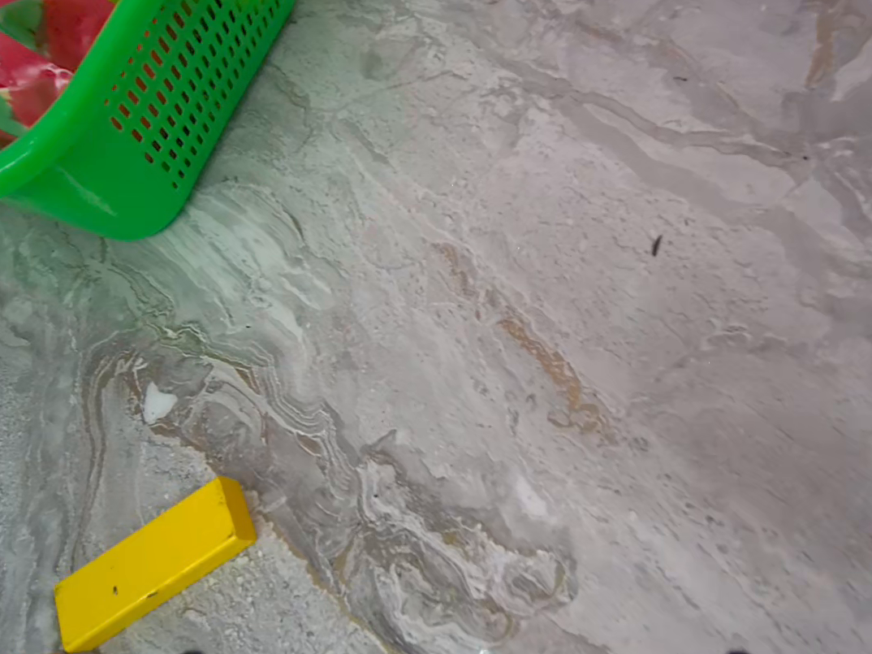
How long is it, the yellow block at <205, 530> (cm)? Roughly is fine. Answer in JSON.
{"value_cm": 10}
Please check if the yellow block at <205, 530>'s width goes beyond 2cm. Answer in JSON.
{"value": true}
